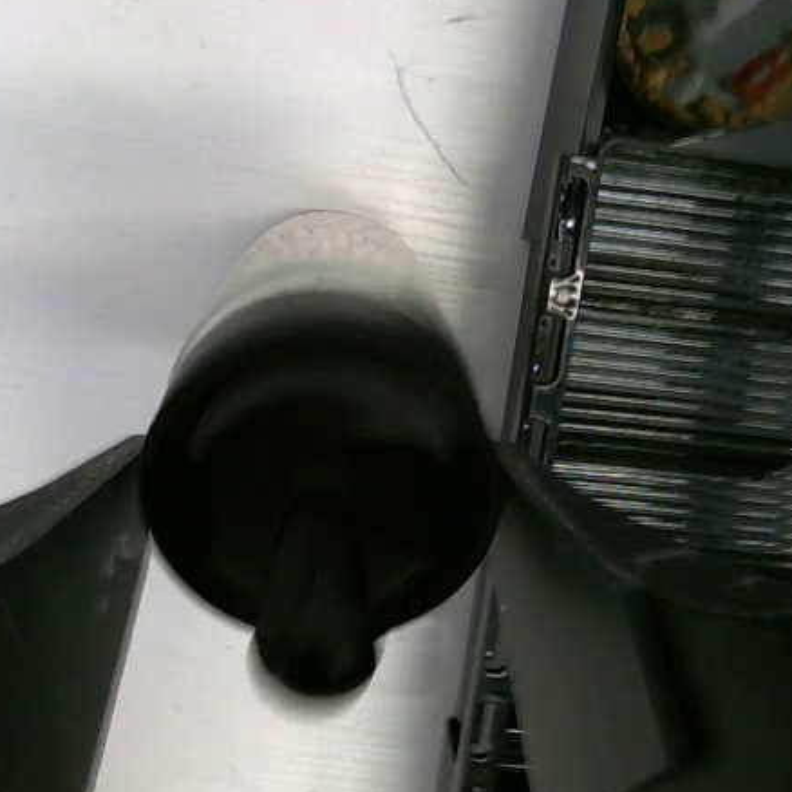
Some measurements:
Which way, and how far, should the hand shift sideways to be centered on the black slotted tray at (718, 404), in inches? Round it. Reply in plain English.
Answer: The side-to-side move that centers the gripper on the black slotted tray at (718, 404) is 5 inches right.
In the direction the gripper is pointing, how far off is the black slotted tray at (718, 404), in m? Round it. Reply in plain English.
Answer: The forward distance from the fingertips along the tool axis to the black slotted tray at (718, 404) is 0.05 metres.
